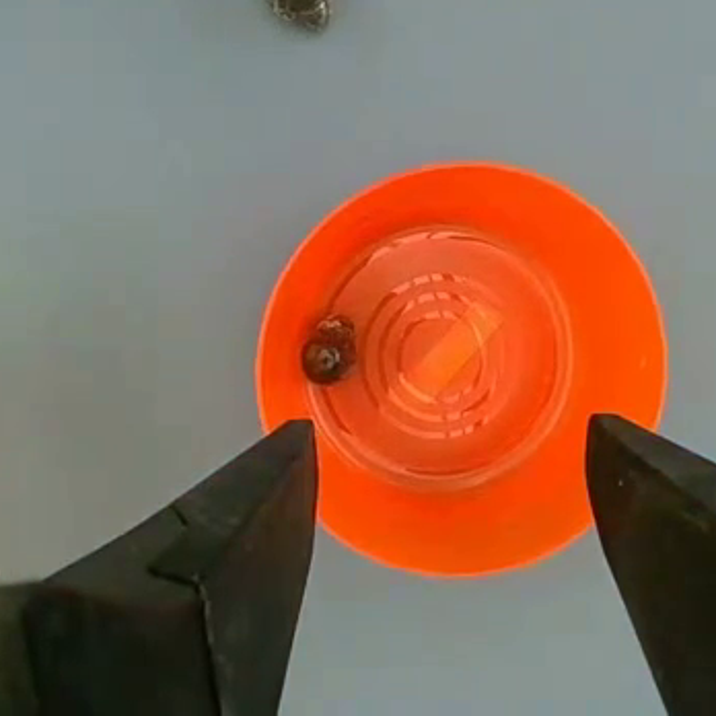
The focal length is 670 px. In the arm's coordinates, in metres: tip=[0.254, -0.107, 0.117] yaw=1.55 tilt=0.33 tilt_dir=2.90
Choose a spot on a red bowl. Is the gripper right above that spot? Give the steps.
Red bowl: at (463, 367)
Spot straight below the gripper: (391, 386)
Offset right in the image ≈ 0.025 m
Offset up in the image ≈ 0.007 m
Image right, in the arm's axes = (cos(yaw), sin(yaw)) = (cos(1.55), sin(1.55)) = (0.021, 1.000)
Image up, in the arm's axes = (-sin(yaw), cos(yaw)) = (-1.000, 0.021)
Move = offset right × image right + offset up × image up = 0.025 × (0.021, 1.000) + 0.007 × (-1.000, 0.021) = (-0.006, 0.025) m
Target = tip + move = (0.254, -0.107) + (-0.006, 0.025) = (0.248, -0.082) m
Length of the move = √((-0.006)² + 0.025²) = 0.026 m
Lined up (within 0.02 m)? 0.026 ≥ 0.02, so no
